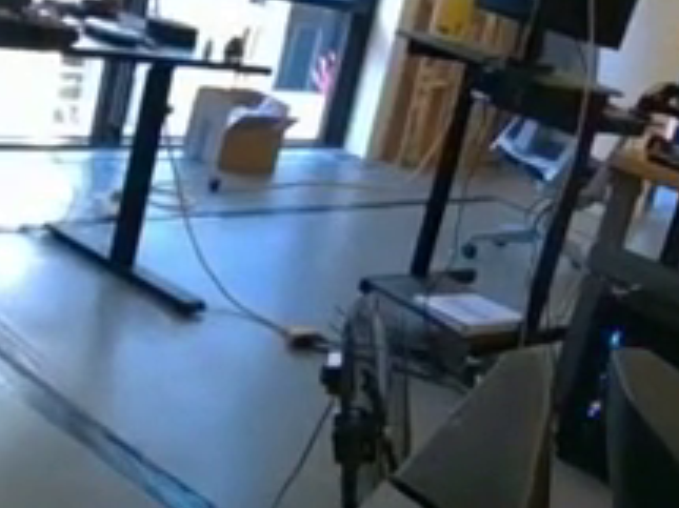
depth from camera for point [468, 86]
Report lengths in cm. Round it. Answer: 334cm
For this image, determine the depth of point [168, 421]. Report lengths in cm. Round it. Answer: 256cm
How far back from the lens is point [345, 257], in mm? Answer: 4066mm
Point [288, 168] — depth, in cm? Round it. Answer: 513cm
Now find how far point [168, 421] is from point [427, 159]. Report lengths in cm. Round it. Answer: 344cm
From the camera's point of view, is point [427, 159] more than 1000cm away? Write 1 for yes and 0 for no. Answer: 0
